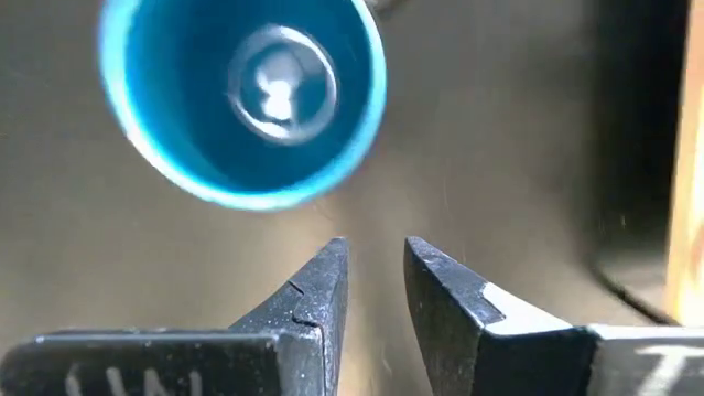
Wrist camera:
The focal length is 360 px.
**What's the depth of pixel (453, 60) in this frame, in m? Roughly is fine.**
About 0.22 m

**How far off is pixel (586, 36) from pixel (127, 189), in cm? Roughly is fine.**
About 30 cm

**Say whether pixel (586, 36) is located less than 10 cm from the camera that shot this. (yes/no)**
No

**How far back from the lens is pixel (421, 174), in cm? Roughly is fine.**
About 23 cm

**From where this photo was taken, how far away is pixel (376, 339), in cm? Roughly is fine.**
About 26 cm

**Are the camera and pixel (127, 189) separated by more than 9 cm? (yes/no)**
Yes

